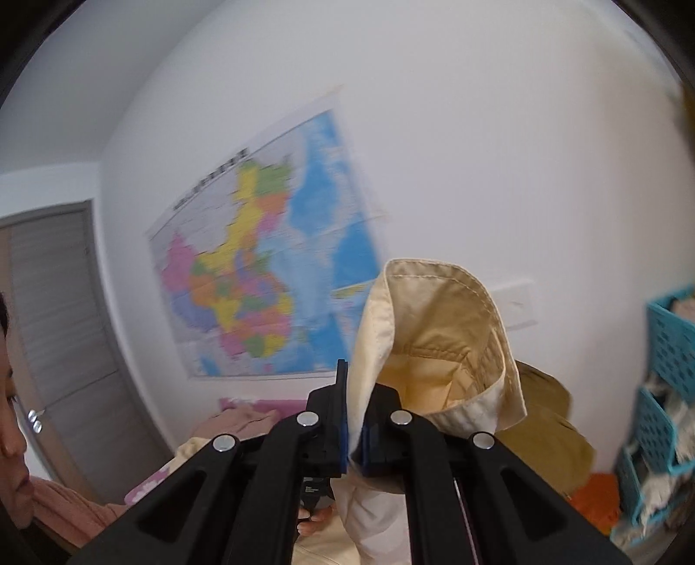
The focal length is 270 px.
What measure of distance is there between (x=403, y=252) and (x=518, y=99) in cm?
41.1

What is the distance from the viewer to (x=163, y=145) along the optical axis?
69.9 centimetres

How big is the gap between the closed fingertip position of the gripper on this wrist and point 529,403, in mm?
428

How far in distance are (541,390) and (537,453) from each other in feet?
0.55

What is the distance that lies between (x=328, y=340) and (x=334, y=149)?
42.2 centimetres

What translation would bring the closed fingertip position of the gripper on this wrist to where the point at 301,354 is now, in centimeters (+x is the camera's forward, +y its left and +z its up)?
(52.2, 12.0, -10.1)

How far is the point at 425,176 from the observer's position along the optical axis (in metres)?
0.45

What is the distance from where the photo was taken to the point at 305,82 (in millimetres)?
479

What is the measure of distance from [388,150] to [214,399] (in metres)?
0.98

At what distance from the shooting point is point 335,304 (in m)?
0.58

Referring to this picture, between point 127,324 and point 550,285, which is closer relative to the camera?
point 550,285

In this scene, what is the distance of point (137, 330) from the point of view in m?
1.06

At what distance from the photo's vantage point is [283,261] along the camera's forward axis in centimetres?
60.3

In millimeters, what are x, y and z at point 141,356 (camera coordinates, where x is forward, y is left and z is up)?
(1116, 1133, -308)

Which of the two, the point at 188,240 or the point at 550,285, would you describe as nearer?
the point at 550,285

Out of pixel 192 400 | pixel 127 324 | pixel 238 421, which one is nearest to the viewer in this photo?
pixel 238 421

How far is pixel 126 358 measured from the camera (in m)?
1.21

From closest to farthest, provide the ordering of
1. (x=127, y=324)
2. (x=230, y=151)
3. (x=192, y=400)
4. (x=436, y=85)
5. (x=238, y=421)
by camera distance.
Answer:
(x=436, y=85) → (x=230, y=151) → (x=238, y=421) → (x=192, y=400) → (x=127, y=324)

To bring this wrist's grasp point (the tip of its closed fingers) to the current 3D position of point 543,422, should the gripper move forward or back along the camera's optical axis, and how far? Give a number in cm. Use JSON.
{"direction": "forward", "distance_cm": 18.1}

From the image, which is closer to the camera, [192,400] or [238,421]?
[238,421]

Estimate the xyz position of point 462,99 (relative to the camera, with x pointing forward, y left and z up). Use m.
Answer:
(0.378, -0.221, 0.390)

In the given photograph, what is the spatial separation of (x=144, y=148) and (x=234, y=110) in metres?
0.60

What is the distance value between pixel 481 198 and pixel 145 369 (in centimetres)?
164.5

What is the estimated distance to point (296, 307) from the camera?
24.46 inches

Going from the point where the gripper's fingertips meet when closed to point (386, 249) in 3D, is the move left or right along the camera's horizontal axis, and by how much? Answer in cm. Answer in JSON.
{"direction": "right", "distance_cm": 7.1}

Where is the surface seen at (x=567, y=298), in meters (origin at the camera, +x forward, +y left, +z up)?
(0.389, -0.421, 0.003)

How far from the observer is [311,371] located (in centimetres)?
65.5
